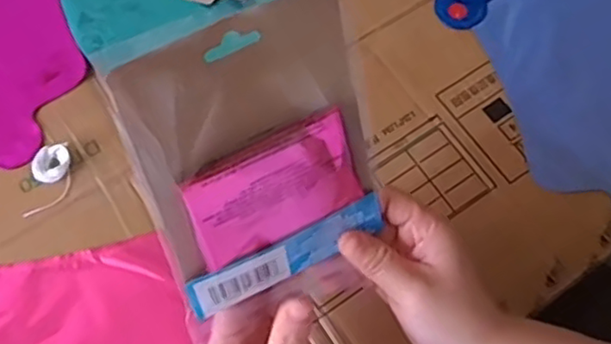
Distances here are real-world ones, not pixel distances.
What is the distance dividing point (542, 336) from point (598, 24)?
0.294 m

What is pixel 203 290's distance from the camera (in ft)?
1.124

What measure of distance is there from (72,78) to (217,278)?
0.278 meters

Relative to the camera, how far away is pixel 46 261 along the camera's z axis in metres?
0.482

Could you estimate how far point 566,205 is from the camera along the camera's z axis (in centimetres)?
48.7

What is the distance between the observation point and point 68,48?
21.83 inches

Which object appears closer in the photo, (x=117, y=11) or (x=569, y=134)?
(x=569, y=134)

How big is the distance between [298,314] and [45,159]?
0.875 feet

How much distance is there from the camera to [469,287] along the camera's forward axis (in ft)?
1.216

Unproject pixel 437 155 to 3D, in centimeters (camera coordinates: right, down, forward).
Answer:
(10.2, -1.3, 50.2)

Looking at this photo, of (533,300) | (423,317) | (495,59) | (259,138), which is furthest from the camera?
(495,59)

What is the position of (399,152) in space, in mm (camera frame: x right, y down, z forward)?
(72, -15, 503)

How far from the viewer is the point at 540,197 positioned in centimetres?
49.0

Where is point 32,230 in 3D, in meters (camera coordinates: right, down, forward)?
(-0.199, 0.043, 0.493)

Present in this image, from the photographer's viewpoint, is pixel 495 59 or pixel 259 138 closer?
pixel 259 138

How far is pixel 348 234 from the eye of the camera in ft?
1.205

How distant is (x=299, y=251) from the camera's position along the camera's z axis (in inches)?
14.04

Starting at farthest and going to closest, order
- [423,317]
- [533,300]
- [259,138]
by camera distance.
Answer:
[533,300], [423,317], [259,138]

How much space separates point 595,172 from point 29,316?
425 mm

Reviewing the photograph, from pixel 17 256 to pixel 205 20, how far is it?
0.232 meters

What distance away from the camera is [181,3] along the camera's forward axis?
56.0 centimetres

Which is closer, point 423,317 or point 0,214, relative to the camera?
point 423,317

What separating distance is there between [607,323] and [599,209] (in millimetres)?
527
